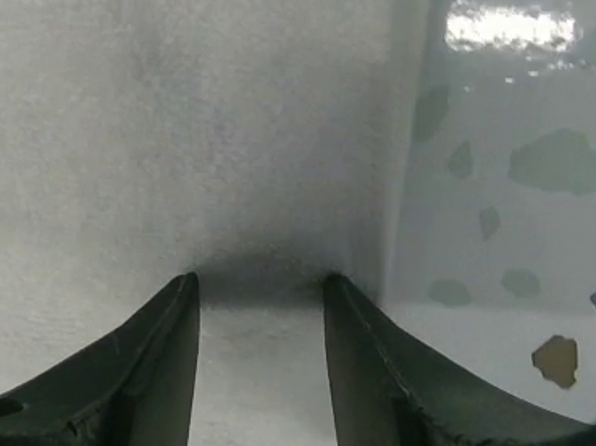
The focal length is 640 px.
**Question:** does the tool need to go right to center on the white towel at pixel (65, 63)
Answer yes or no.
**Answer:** No.

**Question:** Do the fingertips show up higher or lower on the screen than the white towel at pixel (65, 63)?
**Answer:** Lower.

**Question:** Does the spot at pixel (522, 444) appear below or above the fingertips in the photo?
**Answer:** Below.

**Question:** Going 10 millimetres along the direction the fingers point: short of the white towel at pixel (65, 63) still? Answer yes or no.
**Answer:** Yes.

